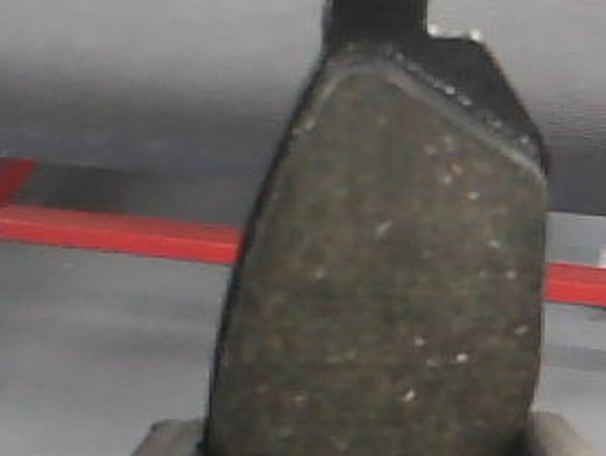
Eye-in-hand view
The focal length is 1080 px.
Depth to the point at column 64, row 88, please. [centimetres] 68 cm
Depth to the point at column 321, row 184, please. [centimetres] 11 cm
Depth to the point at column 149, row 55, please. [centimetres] 69 cm
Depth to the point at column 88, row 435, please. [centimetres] 162 cm
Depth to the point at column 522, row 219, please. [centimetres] 11 cm
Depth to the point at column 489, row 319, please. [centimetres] 12 cm
